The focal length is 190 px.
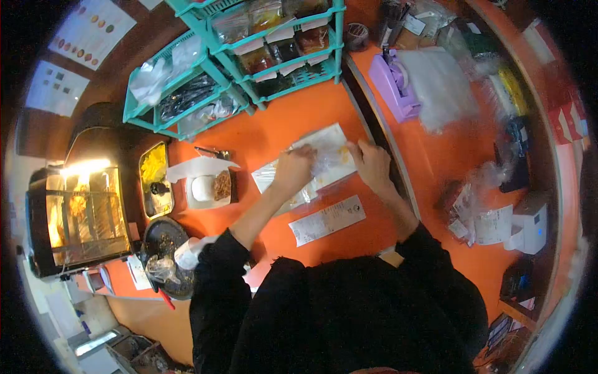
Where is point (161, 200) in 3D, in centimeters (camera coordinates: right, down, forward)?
(-61.5, 3.0, 66.9)

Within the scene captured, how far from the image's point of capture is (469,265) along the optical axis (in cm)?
37.3

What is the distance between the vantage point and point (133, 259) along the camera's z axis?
65.4 centimetres

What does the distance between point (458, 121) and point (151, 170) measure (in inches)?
45.59

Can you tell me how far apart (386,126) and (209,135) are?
0.61 m

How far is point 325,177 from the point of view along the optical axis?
39.4 cm

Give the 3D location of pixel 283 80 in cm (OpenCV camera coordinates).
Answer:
(-6.7, -39.7, 58.4)

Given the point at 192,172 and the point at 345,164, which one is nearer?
the point at 345,164

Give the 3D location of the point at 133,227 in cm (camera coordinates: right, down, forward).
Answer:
(-76.0, 15.3, 59.9)

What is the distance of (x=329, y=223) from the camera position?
580 millimetres

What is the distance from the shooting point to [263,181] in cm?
39.8

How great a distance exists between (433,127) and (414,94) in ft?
0.37

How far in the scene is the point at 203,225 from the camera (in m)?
0.60

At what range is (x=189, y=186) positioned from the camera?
59.6 cm

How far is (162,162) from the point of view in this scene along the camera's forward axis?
62.0 centimetres

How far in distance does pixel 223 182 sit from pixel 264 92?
0.34 metres

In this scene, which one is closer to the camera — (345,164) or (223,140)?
(345,164)

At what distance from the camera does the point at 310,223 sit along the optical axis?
0.59 metres

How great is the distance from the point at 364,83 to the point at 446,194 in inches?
15.70

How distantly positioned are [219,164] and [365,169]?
479 mm
